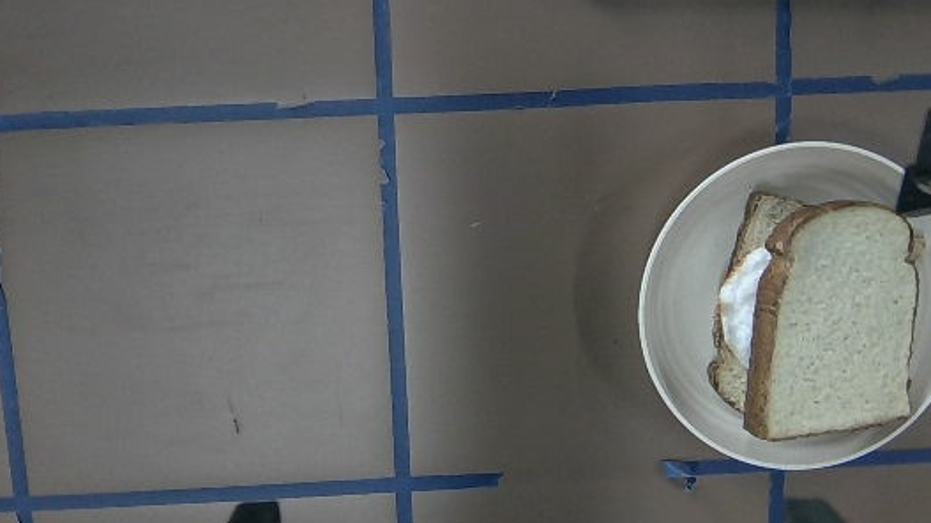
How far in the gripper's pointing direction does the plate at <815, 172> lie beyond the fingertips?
0.34m
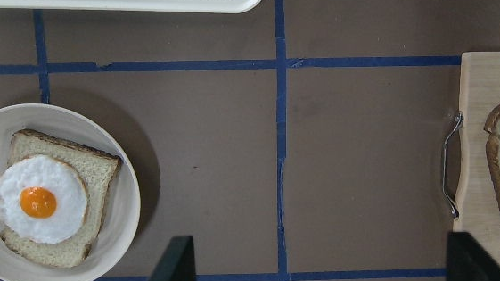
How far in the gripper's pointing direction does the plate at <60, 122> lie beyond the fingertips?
0.26m
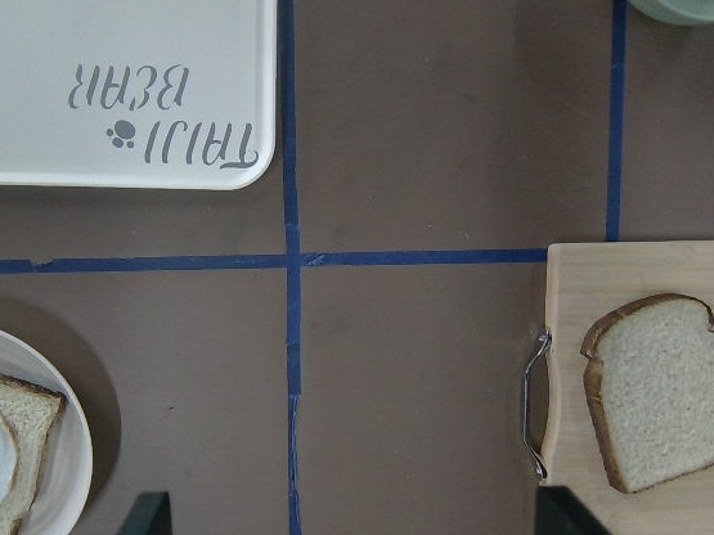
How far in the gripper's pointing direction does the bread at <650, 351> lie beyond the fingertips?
0.27m
